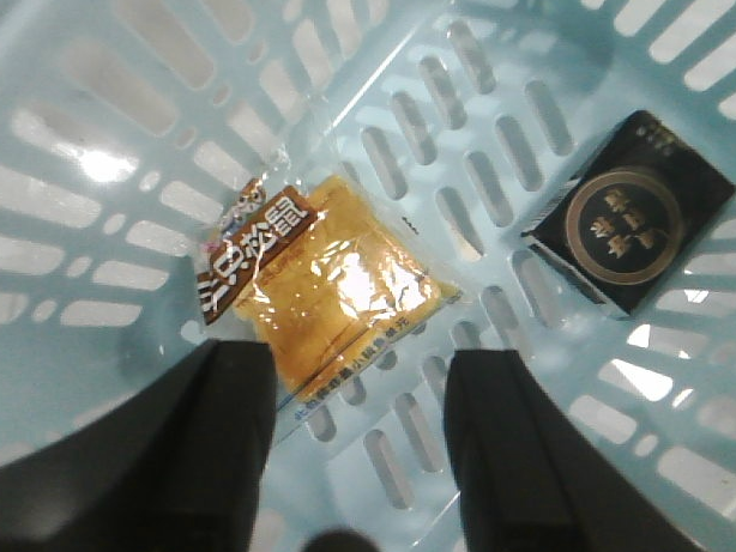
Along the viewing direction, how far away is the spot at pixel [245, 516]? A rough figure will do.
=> Looks like 8 centimetres.
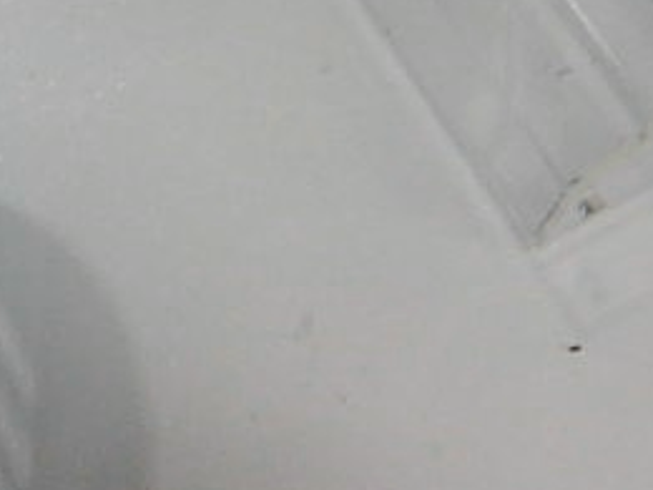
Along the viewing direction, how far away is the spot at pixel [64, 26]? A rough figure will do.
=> Looks like 35 centimetres.
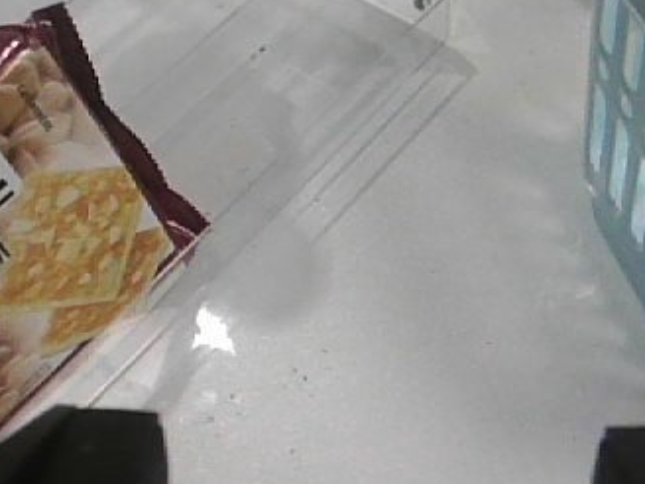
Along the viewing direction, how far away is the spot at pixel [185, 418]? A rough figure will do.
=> Looks like 39 centimetres.
